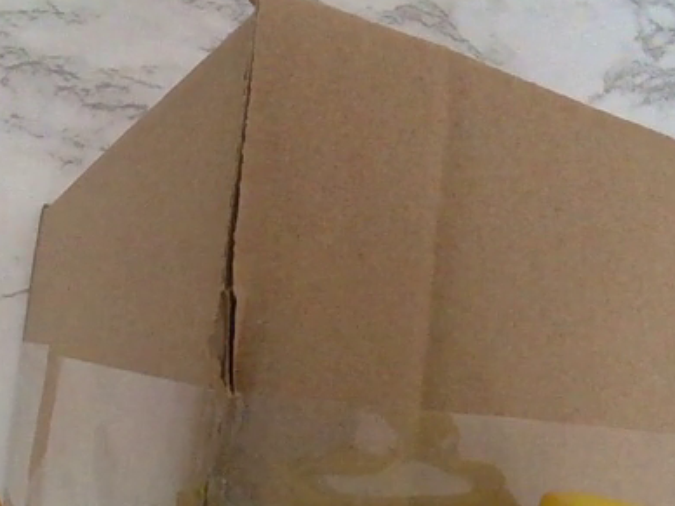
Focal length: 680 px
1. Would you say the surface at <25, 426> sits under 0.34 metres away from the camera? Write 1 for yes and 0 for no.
1
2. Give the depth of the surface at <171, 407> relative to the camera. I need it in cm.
The depth is 8.2 centimetres.
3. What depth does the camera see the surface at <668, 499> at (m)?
About 0.112 metres.
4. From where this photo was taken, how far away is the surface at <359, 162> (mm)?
Approximately 87 millimetres.
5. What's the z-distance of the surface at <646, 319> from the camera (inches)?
It's about 4.5 inches away.
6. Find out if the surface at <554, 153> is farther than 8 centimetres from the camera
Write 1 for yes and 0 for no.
1
